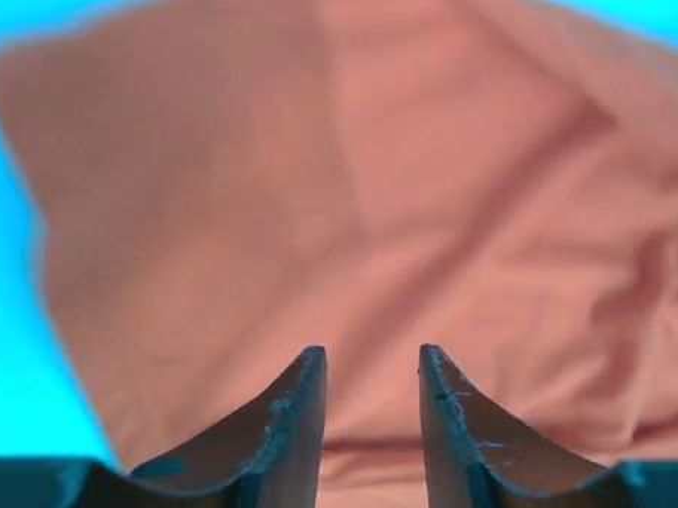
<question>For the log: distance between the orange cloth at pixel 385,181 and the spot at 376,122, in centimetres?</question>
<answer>around 1.9 centimetres</answer>
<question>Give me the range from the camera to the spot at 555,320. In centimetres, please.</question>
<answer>around 21.7 centimetres</answer>
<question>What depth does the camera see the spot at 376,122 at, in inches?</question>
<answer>around 7.4 inches</answer>
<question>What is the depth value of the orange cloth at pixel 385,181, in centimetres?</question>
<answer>around 19.4 centimetres</answer>
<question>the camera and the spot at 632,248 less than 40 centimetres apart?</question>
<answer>yes</answer>
